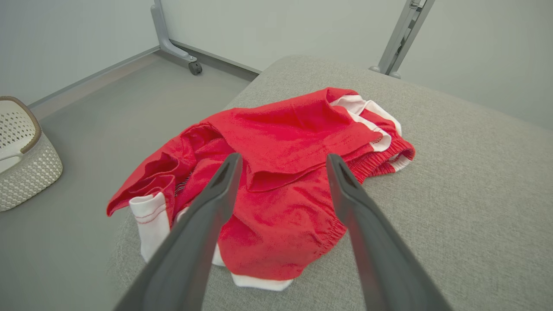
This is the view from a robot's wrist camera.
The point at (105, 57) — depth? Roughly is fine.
approximately 77 centimeters
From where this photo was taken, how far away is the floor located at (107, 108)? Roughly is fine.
approximately 78 centimeters
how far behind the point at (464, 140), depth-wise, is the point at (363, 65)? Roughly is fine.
approximately 40 centimeters
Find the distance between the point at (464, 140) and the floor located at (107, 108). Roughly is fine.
approximately 102 centimeters
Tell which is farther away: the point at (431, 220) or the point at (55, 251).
the point at (55, 251)
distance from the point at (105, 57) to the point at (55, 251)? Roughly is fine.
approximately 67 centimeters
